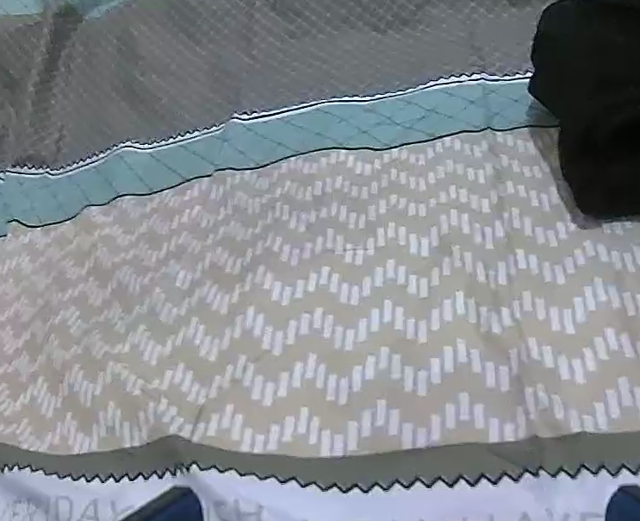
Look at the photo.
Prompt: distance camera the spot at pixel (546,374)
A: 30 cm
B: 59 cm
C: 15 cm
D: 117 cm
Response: A

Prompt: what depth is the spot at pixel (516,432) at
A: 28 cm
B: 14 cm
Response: A

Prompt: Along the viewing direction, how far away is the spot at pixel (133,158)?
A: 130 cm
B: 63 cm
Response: B

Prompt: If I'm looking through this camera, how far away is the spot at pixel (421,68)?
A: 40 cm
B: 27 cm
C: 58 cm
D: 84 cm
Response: C

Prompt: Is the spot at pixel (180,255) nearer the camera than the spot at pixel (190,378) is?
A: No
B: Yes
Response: A

